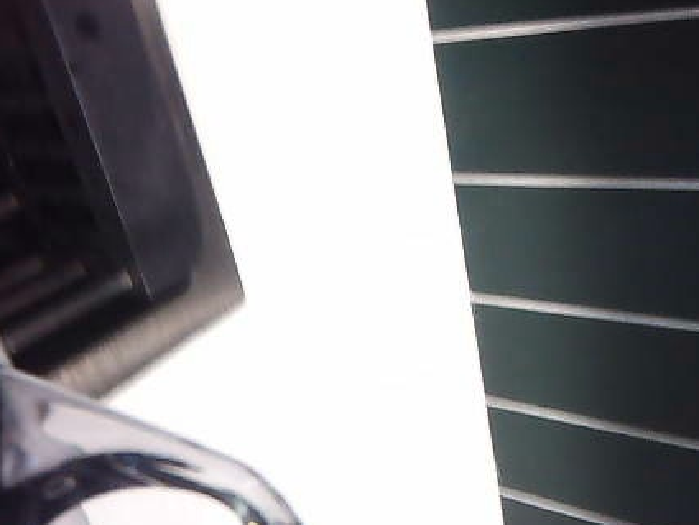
Taking 90 centimeters as the threshold, is the dark tiled wall located at (676,303) beyond it from the camera? Answer in JSON. -> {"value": false}
How far off is the spot at pixel (661,116) from the dark tiled wall located at (676,303)? Measure in centimetres. Answer in JSON. -> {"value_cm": 9.6}
Estimate the depth separation of the spot at pixel (339,74) relative to the spot at pixel (661,116). Measure in centimetres. Answer in JSON. -> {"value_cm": 7.8}
what depth is the spot at pixel (546,89) at
Measure in centimetres. Answer in JSON. -> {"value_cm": 35.7}
Could you estimate how far the spot at pixel (245,377) is from the camera? Measure in centimetres. Answer in JSON. -> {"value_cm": 37.5}
I want the depth gap: how far behind the spot at pixel (448,9) is the spot at pixel (336,336)? Measure in centimetres. Answer in JSON. -> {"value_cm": 6.4}
If I drew a straight line from the spot at pixel (370,38) to the spot at pixel (546,89), how long would it be? Measure in centimetres. Answer in JSON. -> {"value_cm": 9.4}
Calculate the distance from the spot at pixel (339,74) to the spot at pixel (336,336). Measure in centimetres. Answer in JSON. -> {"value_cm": 14.7}
